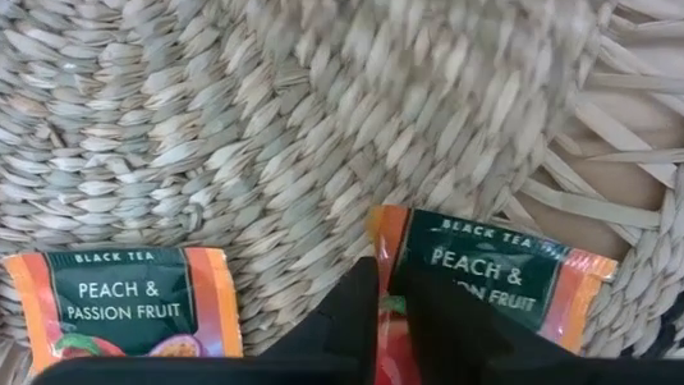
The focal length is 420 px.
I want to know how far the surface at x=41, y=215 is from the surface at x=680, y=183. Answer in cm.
About 18 centimeters.
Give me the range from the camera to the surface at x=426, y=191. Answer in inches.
4 inches or so.
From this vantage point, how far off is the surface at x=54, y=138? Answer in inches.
Close to 5 inches.
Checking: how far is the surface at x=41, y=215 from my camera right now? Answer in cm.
Maybe 12 centimeters.
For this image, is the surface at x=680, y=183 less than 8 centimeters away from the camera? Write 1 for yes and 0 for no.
0
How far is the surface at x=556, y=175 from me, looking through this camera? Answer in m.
Maybe 0.11 meters.
